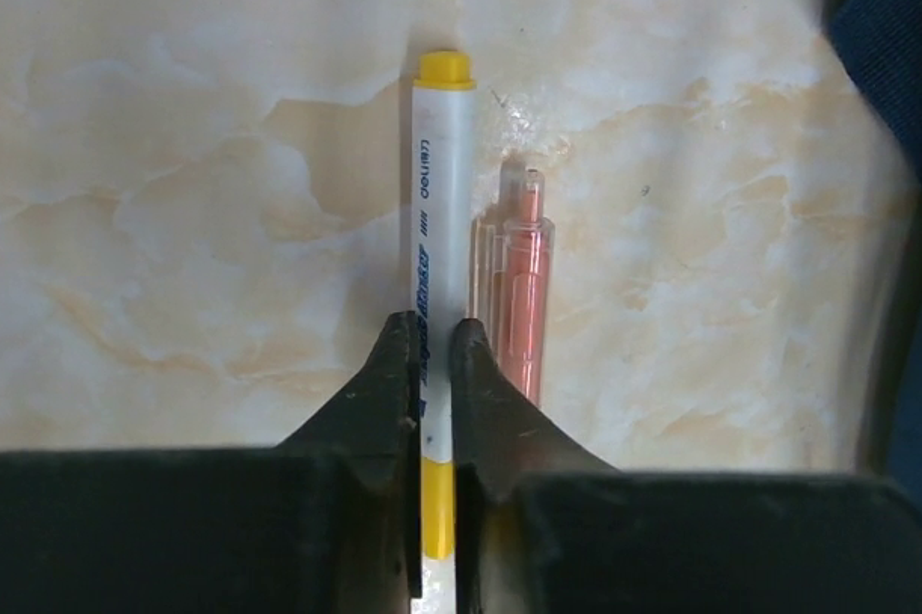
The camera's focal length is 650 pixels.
Input: Tell me whether the jaws would still fall short of the strap at pixel (900, 44) once pushed 4.9 in along their axis. Format: JSON
Output: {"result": false}
